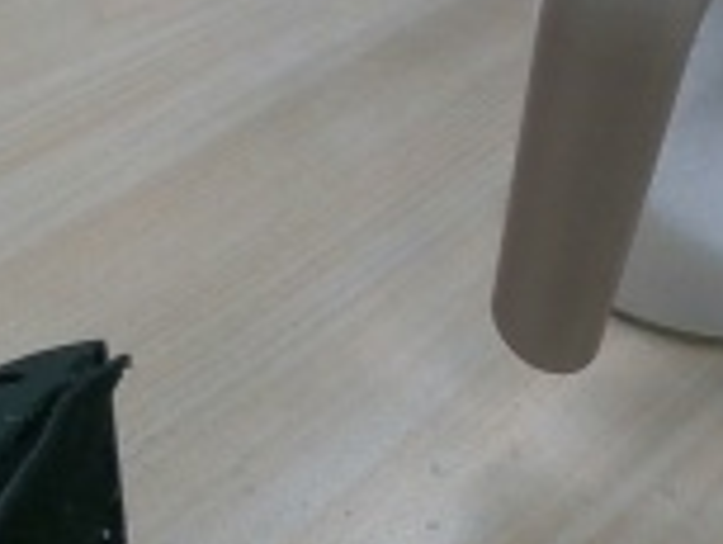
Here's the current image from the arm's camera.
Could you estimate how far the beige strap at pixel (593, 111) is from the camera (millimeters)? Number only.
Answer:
118
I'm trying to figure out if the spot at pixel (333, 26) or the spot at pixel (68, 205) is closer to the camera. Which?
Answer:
spot at pixel (68, 205)
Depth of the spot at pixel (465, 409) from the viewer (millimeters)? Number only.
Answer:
172
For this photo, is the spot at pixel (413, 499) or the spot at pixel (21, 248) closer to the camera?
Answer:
spot at pixel (413, 499)
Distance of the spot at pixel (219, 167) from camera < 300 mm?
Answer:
Yes.
